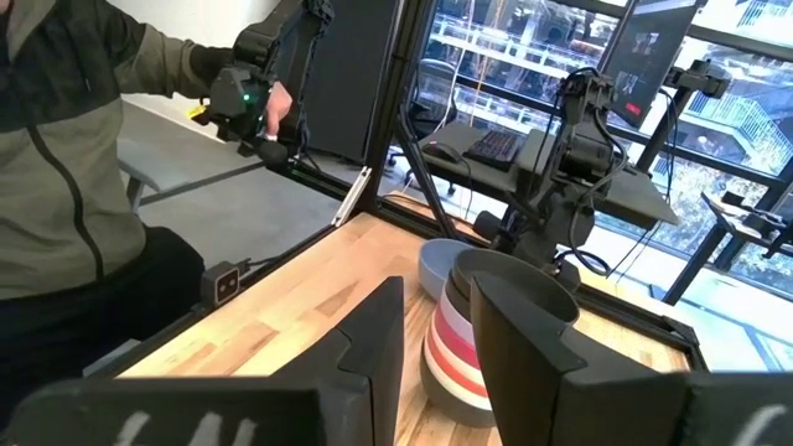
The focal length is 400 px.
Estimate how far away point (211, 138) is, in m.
3.30
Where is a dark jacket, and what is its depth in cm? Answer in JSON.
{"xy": [83, 56], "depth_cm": 66.8}
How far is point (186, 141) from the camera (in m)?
3.10
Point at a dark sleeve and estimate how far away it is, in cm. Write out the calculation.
Location: (166, 66)
Opposite edges: (136, 92), (160, 32)
Size in pixels = √((160 − 136)² + (92 − 32)²) = 65 px
True size ≈ 12.5 cm
Distance = focal length × true size ÷ size in pixels = 400 × 12.5 ÷ 65 = 76.9 cm
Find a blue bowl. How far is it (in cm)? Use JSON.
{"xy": [439, 252], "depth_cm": 75.2}
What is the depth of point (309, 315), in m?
0.60
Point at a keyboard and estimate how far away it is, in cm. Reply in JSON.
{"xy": [493, 150], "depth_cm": 137.2}
